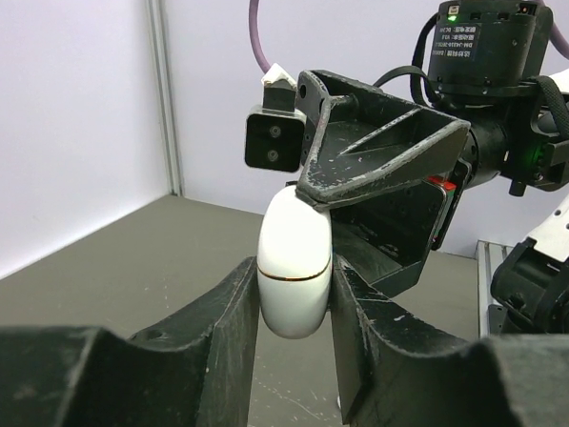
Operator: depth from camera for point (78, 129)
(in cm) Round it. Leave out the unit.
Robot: 72
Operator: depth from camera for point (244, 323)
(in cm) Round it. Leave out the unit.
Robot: 11
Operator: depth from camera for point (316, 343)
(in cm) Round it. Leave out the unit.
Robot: 48
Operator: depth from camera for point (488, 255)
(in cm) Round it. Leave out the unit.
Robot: 68
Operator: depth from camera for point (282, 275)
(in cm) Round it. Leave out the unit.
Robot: 11
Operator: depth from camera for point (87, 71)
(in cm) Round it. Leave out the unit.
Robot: 71
